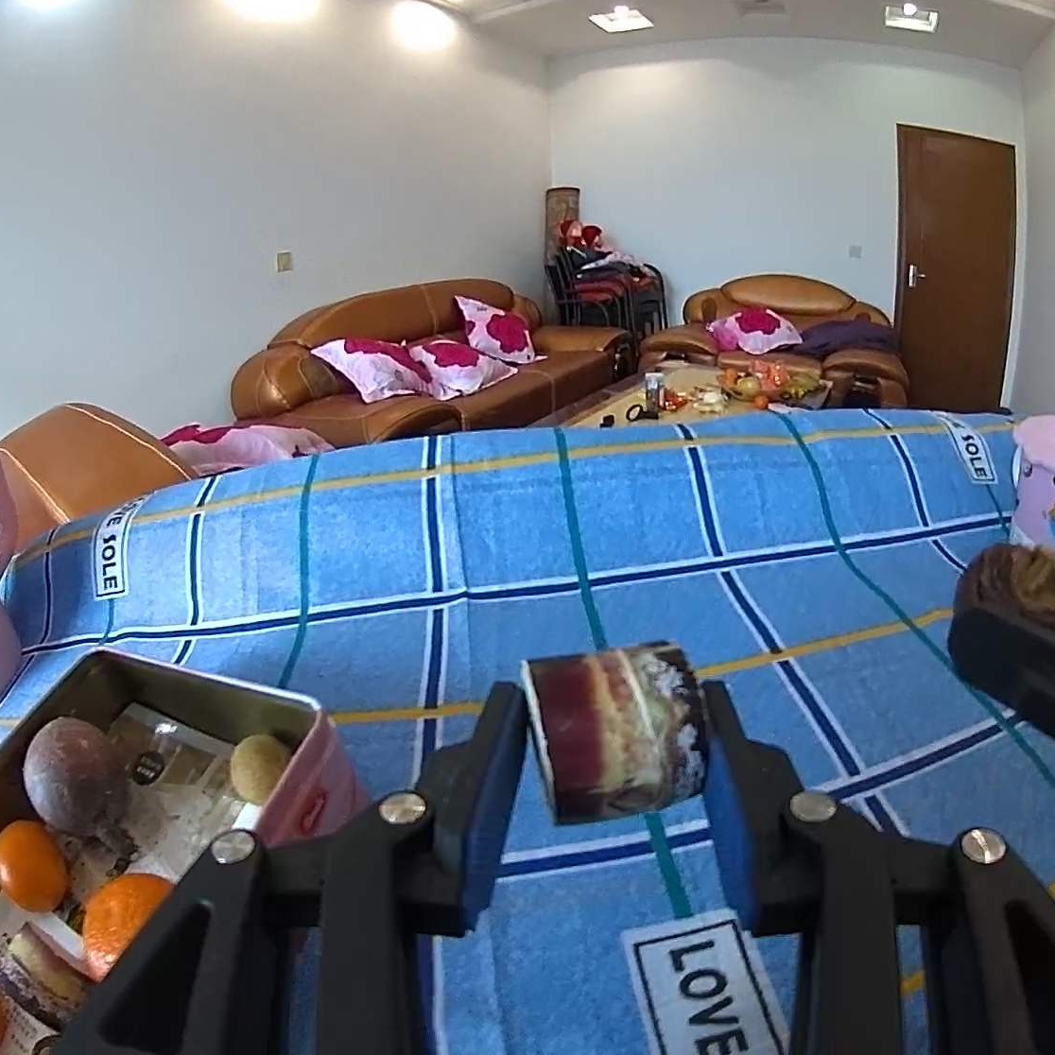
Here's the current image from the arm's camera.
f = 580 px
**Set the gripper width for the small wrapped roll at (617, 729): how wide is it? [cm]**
2.9 cm

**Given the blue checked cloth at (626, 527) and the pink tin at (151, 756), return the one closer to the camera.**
the pink tin

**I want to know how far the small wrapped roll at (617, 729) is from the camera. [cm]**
9.5 cm

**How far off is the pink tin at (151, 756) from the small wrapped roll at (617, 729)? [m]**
0.232 m

